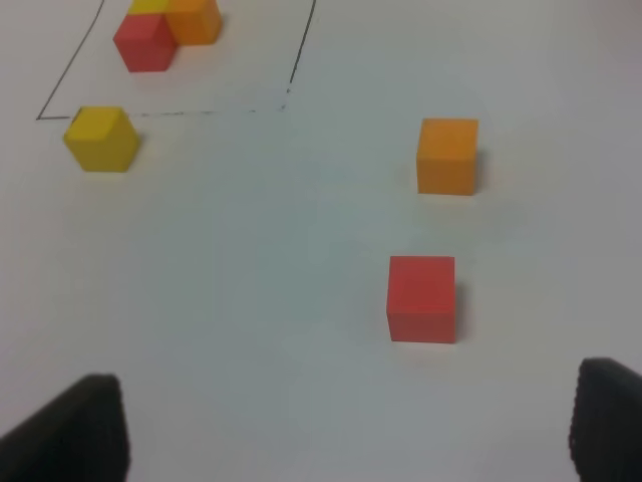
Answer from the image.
**What displacement of the red cube seen at (421,297), in camera-frame left/right, up/down and forward/back, would make it coincide with the orange cube seen at (448,155)? In cm, please. No need to be exact.**
Right 3 cm / up 9 cm / forward 6 cm

**From this view, does the red cube seen at (421,297) appear wider than 2 cm?**
Yes

**With the gripper fingers opening to 8 cm, is the orange cube seen at (448,155) too wide to fit between them?**
No

